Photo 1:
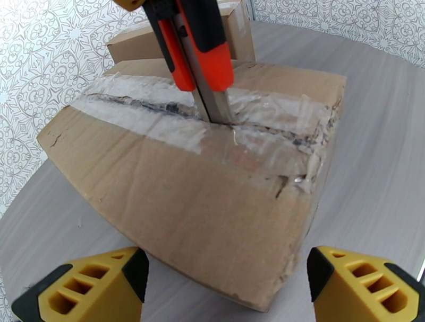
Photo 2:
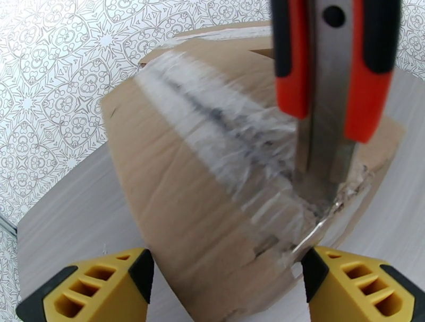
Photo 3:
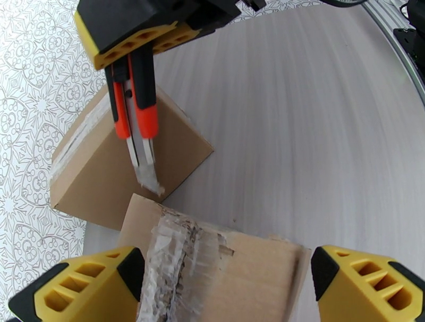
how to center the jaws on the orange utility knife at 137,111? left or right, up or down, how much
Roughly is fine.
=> left by 52 mm, up by 51 mm
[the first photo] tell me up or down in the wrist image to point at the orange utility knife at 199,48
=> up
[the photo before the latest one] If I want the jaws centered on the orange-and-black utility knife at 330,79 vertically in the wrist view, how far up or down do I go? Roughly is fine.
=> up by 79 mm
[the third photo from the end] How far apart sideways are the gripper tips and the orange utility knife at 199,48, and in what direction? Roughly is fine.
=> left by 12 mm
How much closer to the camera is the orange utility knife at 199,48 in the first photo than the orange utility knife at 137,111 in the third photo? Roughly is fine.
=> 40 mm
